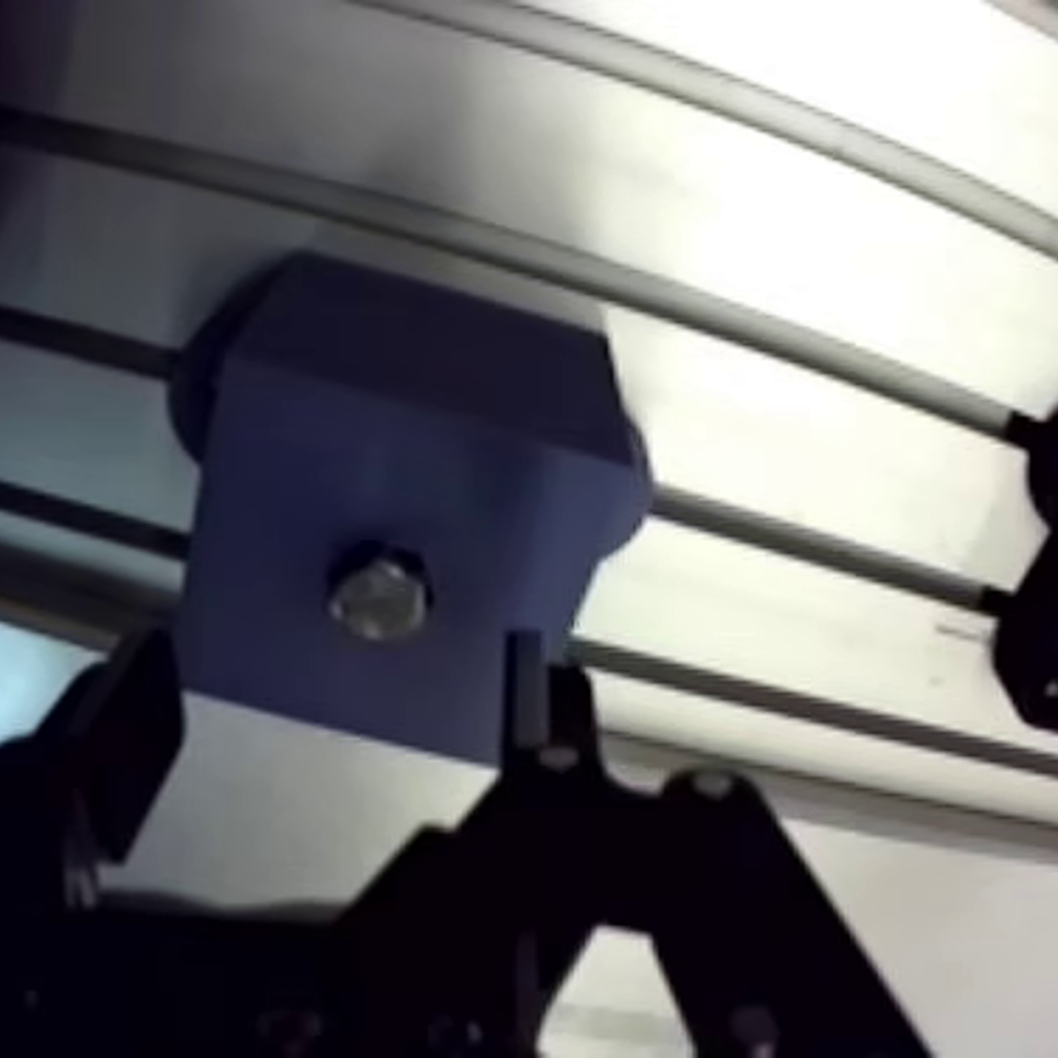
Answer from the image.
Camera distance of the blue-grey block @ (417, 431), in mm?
184
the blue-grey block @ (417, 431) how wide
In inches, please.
2.9
